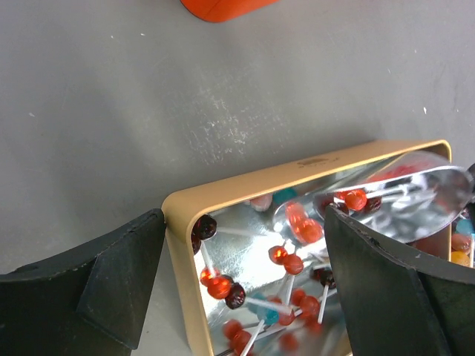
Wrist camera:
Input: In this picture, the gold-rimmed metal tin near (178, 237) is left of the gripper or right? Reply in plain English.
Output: Relative to my fingers, the gold-rimmed metal tin near (178, 237) is on my left.
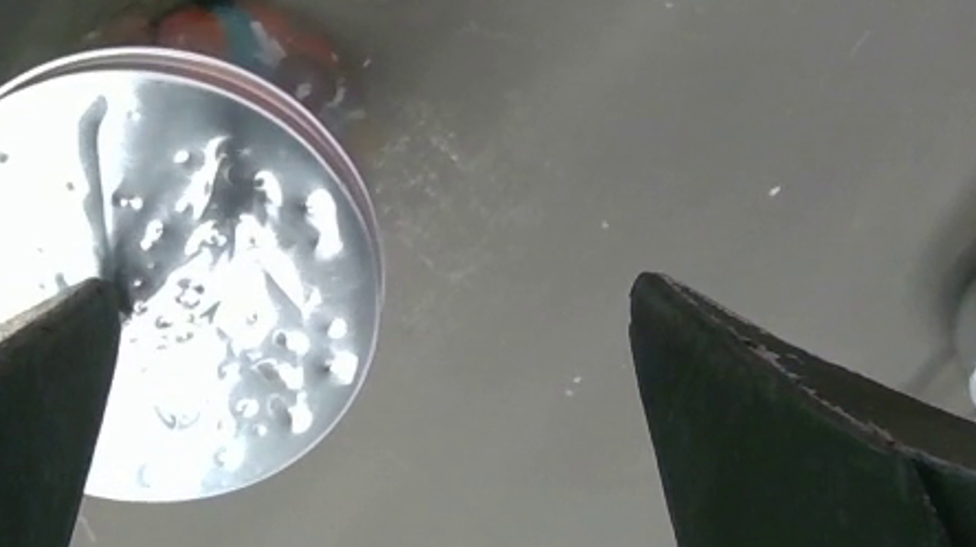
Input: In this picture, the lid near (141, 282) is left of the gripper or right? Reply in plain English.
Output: Relative to my fingers, the lid near (141, 282) is on my left.
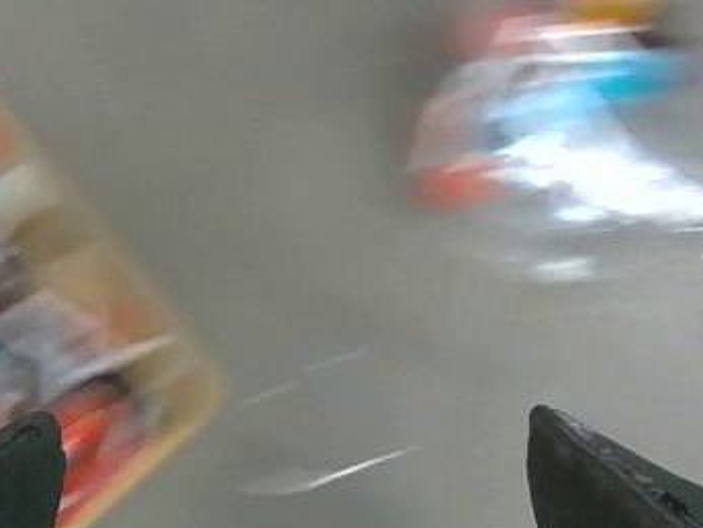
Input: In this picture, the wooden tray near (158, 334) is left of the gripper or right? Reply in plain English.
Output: Relative to my fingers, the wooden tray near (158, 334) is on my left.
